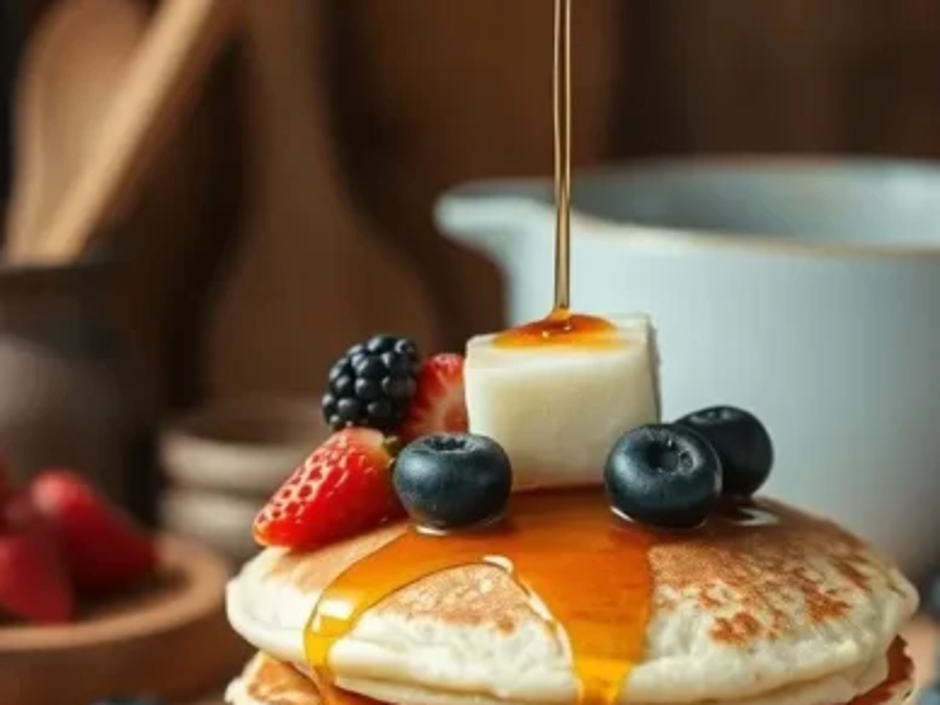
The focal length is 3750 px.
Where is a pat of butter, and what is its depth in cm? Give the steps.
Pixel: (563, 400)
Edges: (471, 430), (657, 369)
Size in the image = √((657 − 471)² + (430 − 369)²) = 196 px
Real size ≈ 3.3 cm
Distance from the camera = focal length × real size / size in the image = 3750 × 3.3 / 196 = 63.1 cm
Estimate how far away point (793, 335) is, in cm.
88.7
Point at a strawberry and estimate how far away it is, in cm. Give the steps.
Pixel: (333, 493)
Edges: (258, 541), (393, 451)
Size in the image = √((393 − 258)² + (541 − 451)²) = 162 px
Real size ≈ 2.7 cm
Distance from the camera = focal length × real size / size in the image = 3750 × 2.7 / 162 = 62.5 cm
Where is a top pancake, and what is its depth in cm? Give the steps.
Pixel: (519, 640)
Edges: (233, 626), (912, 606)
Size in the image = √((912 − 233)² + (626 − 606)²) = 679 px
Real size ≈ 10.9 cm
Distance from the camera = focal length × real size / size in the image = 3750 × 10.9 / 679 = 60.2 cm
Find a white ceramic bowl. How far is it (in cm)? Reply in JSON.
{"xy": [844, 316], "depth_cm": 88.4}
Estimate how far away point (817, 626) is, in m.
0.611
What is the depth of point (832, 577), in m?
0.628
